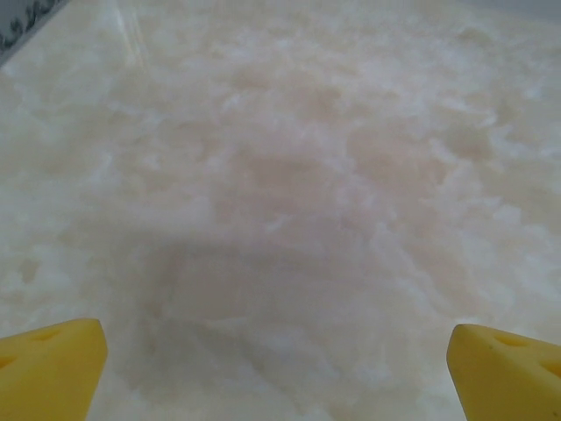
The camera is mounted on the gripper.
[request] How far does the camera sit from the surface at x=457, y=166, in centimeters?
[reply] Depth: 24.2 cm.
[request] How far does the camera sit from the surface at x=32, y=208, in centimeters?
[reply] Depth: 19.8 cm.
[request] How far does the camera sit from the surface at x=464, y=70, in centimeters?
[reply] Depth: 29.9 cm.
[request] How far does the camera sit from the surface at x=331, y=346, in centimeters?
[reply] Depth: 17.4 cm.
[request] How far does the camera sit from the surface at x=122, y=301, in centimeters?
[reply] Depth: 17.6 cm.
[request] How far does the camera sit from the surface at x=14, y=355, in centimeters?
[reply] Depth: 7.1 cm.
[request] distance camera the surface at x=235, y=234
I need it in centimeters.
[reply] That's 20.0 cm.
